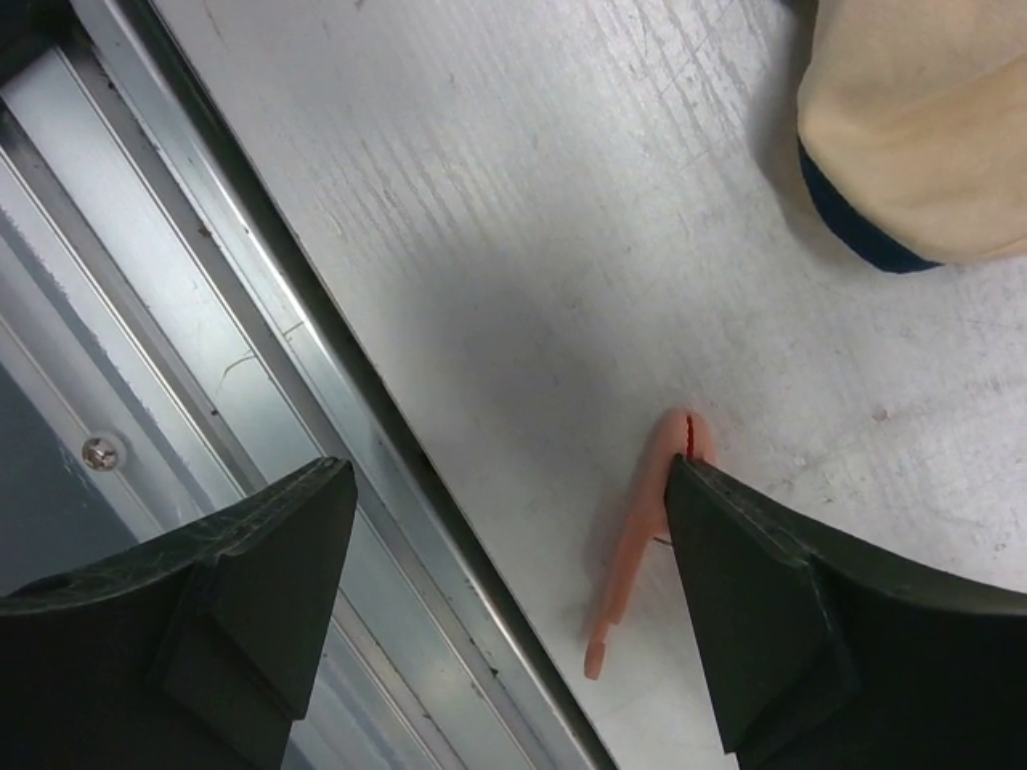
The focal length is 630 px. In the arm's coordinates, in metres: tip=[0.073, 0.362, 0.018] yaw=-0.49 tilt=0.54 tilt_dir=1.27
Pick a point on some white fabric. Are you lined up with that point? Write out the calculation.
White fabric: pixel (915, 84)
Where the gripper would land: (505, 435)
Error right in the image: about 0.073 m
Error up in the image: about 0.080 m
Image right, in the arm's axes = (cos(yaw), sin(yaw)) = (cos(-0.49), sin(-0.49)) = (0.882, -0.471)
Image up, in the arm's axes = (-sin(yaw), cos(yaw)) = (0.471, 0.882)
Move = error right * image right + error up * image up = 0.073 * (0.882, -0.471) + 0.080 * (0.471, 0.882) = (0.102, 0.036) m
New position = tip + move = (0.073, 0.362) + (0.102, 0.036) = (0.175, 0.398) m
Distance to move = sqrt(0.102^2 + 0.036^2) = 0.108 m
Lined up (within 0.02 m)? 0.108 >= 0.02, so no
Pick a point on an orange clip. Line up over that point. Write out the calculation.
Orange clip: pixel (682, 432)
Where the gripper would land: (505, 435)
Error right in the image: about 0.045 m
Error up in the image: about 0.003 m
Image right, in the arm's axes = (cos(yaw), sin(yaw)) = (cos(-0.49), sin(-0.49)) = (0.882, -0.471)
Image up, in the arm's axes = (-sin(yaw), cos(yaw)) = (0.471, 0.882)
Move = error right * image right + error up * image up = 0.045 * (0.882, -0.471) + 0.003 * (0.471, 0.882) = (0.041, -0.019) m
New position = tip + move = (0.073, 0.362) + (0.041, -0.019) = (0.114, 0.343) m
Distance to move = sqrt(0.041^2 + (-0.019)^2) = 0.045 m
Lined up before the move (within 0.02 m)? 0.045 >= 0.02, so no
